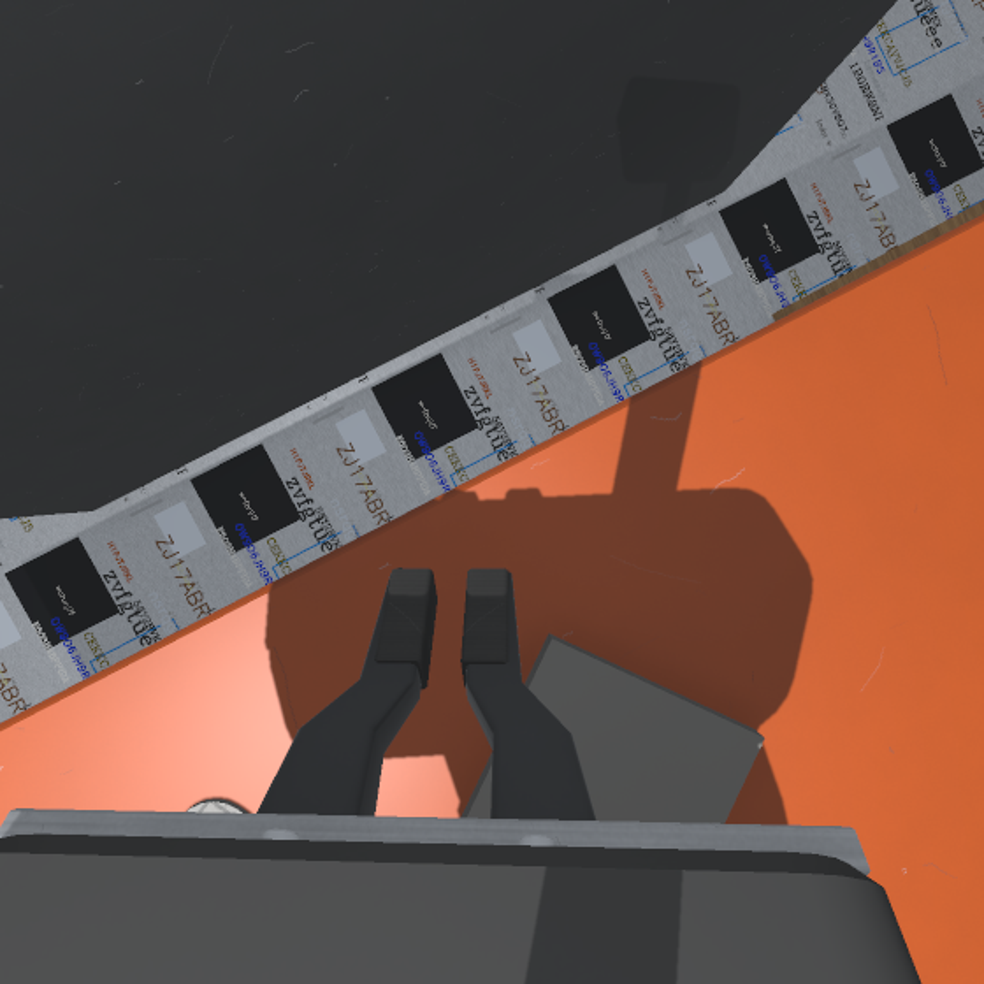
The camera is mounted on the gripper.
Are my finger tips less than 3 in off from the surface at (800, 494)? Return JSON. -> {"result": false}
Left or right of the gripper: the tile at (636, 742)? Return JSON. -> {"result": "right"}
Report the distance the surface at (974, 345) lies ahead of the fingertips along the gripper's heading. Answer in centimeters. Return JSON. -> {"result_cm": 7.6}
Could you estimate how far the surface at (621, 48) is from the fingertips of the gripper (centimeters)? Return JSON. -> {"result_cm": 44.2}
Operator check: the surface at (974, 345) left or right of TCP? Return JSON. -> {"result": "right"}
